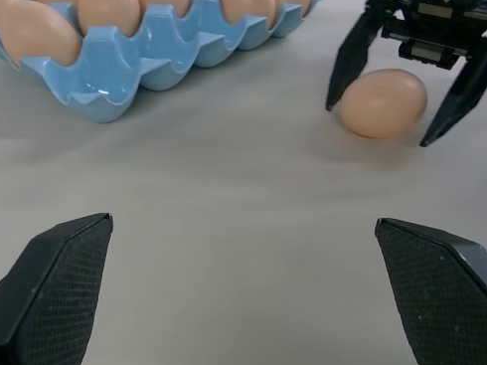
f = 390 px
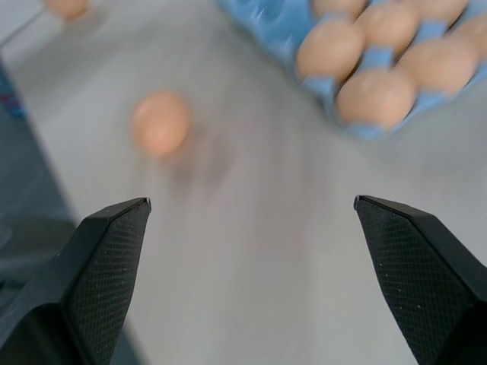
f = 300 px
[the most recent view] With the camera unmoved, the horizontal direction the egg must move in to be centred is left.
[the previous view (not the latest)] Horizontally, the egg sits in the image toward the right.
